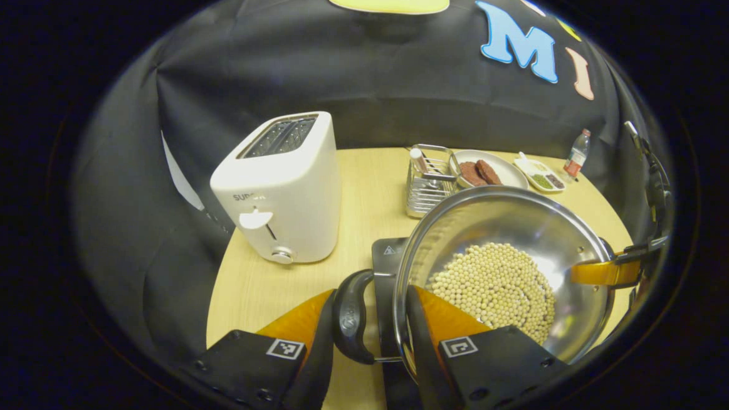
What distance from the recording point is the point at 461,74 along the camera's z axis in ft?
1.250

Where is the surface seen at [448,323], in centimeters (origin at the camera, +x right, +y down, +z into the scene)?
(4.5, 7.3, 8.4)

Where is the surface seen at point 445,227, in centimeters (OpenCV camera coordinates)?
(8.8, 2.8, 20.3)

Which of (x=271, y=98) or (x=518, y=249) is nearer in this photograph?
(x=518, y=249)

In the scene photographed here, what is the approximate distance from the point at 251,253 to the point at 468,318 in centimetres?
37.6

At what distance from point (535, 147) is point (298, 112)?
0.850 m

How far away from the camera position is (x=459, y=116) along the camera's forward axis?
1.581 feet

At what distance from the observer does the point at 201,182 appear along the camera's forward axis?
56.7 cm

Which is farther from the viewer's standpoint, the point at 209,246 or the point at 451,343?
the point at 209,246

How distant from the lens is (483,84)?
39.3cm

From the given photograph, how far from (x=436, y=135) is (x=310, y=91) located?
379mm

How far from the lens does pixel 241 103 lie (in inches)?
15.68

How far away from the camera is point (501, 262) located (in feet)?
0.658

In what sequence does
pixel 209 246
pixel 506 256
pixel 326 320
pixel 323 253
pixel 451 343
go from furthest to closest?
pixel 209 246 > pixel 323 253 > pixel 506 256 > pixel 326 320 > pixel 451 343

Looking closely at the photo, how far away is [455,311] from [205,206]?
0.914 metres

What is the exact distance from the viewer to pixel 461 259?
0.699 ft

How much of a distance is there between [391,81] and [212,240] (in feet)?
2.517

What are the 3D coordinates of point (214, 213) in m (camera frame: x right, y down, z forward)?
(-0.621, 0.042, 0.660)

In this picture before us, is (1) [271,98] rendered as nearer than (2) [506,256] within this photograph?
No

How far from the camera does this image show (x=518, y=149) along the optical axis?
55.4 cm

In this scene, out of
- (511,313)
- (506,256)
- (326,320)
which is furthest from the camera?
(506,256)

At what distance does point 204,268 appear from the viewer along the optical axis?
43.5 centimetres

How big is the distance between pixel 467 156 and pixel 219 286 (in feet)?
2.245
